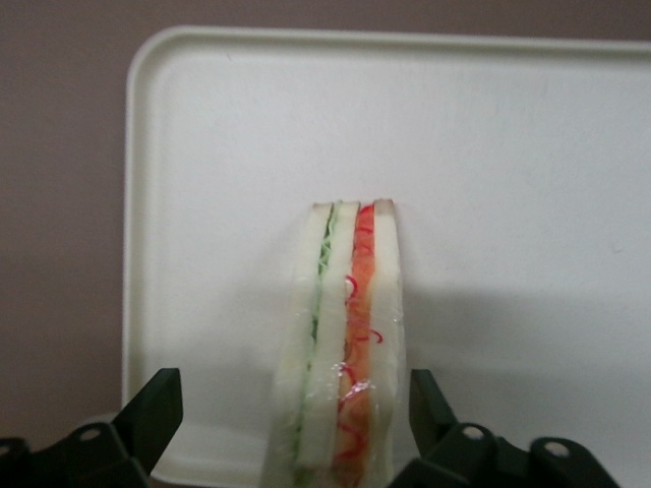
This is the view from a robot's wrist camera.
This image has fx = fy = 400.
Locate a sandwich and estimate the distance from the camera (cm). [346, 346], 16 centimetres
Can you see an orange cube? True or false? false
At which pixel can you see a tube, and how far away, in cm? I don't see any tube in this image.
